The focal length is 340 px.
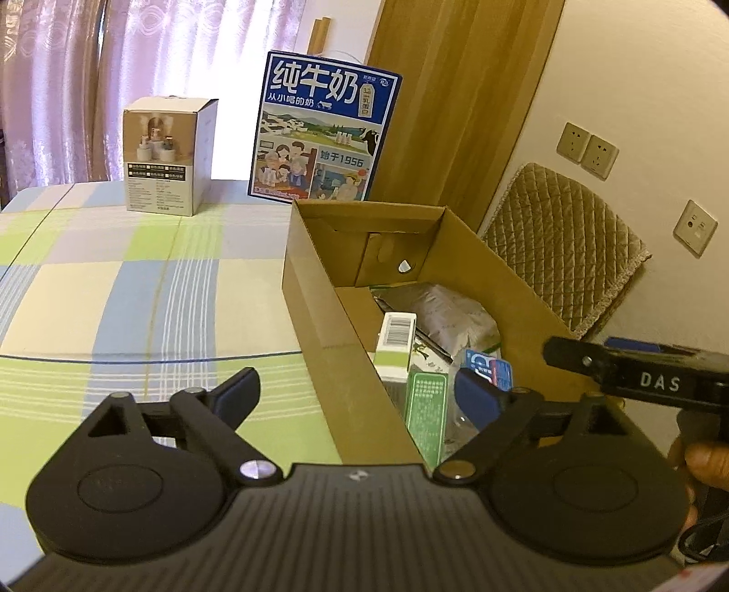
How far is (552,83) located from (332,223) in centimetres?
79.8

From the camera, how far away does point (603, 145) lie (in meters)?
0.600

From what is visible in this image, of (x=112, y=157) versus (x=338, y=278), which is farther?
(x=112, y=157)

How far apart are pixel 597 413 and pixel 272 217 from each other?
57.1 centimetres

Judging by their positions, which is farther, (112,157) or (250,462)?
(112,157)

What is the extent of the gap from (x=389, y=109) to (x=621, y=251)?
0.540 metres

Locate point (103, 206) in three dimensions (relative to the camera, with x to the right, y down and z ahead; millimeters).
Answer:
(-464, -152, 478)

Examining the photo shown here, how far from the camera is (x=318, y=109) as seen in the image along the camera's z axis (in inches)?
20.20

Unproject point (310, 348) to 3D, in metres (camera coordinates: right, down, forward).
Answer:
(-0.047, 0.057, 0.330)

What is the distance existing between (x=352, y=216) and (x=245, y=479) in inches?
14.35

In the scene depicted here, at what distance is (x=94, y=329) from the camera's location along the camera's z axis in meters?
0.304

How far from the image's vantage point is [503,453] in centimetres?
6.4

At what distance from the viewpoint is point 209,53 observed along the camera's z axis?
1031 millimetres

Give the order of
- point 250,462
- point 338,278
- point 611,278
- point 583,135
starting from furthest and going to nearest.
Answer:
point 583,135
point 611,278
point 338,278
point 250,462

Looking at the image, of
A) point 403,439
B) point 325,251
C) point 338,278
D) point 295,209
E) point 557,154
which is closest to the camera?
point 403,439

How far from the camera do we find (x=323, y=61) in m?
0.460

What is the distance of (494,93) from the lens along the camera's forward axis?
719 mm

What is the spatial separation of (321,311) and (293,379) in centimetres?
10.1

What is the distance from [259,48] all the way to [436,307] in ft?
4.320

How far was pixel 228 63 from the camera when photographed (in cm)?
108.5

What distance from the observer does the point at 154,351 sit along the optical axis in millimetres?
314

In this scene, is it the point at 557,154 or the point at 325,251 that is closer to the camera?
the point at 325,251

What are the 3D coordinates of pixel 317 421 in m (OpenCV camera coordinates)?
(-0.039, 0.126, 0.309)
